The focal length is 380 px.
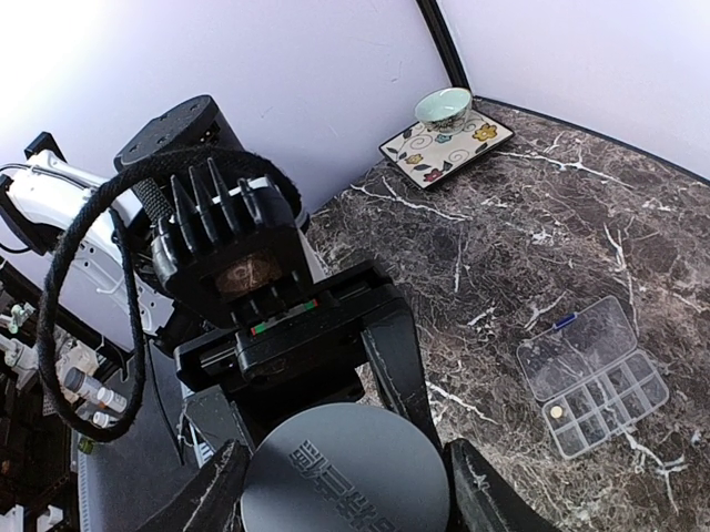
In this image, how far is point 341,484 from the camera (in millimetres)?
82

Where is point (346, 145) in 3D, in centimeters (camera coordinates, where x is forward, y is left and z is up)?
(78.1, -0.4, 25.7)

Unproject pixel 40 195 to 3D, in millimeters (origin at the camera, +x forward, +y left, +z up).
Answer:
(260, 272, 64)

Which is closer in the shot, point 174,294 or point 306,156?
point 174,294

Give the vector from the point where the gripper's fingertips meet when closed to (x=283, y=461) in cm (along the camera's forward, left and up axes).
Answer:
(-0.7, 1.6, 0.3)

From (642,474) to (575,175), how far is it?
1.409 ft

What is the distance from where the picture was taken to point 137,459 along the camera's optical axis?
55.9cm

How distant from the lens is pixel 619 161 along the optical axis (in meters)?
0.472

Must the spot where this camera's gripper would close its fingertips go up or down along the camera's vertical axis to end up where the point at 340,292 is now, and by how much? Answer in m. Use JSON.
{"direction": "up", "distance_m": 0.041}

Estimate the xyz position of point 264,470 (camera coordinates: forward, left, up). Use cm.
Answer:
(8.5, 2.0, -5.2)

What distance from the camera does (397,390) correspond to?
0.132 meters

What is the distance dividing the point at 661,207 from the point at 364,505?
1.802 feet

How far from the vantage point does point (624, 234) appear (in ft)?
1.325

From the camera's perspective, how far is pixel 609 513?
0.240 metres

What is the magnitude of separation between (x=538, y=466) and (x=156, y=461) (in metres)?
0.576

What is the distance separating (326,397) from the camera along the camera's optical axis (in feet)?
0.574

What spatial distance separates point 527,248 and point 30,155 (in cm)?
60.1

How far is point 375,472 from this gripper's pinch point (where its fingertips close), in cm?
1.2

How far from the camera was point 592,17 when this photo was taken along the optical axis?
1.286ft

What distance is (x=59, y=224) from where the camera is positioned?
10.71 inches

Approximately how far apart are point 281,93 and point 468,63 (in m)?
0.424

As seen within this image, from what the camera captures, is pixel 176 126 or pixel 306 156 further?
pixel 306 156

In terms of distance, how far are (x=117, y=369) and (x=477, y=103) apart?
1.019 m

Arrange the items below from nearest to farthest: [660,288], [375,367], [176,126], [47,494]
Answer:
[375,367] → [176,126] → [660,288] → [47,494]

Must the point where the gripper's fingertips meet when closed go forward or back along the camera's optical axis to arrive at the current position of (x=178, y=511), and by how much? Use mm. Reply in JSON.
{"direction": "back", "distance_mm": 35}

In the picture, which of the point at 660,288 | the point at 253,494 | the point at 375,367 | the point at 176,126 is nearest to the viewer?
the point at 253,494
